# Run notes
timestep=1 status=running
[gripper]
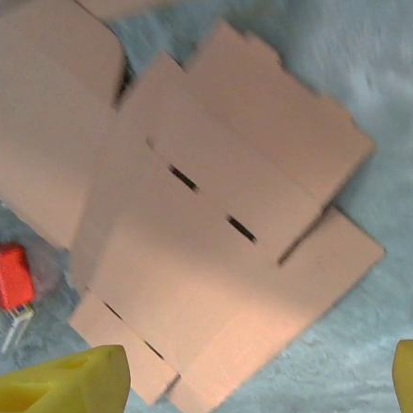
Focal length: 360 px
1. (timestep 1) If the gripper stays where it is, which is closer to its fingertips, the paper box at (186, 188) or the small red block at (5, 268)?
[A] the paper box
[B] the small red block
[A]
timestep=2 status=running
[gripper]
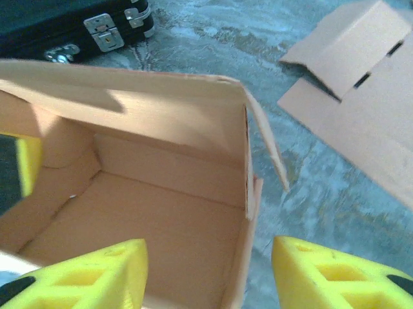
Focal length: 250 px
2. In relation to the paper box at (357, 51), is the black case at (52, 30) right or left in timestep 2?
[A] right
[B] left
[B]
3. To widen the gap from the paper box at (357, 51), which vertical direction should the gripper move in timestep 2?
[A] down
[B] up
[A]
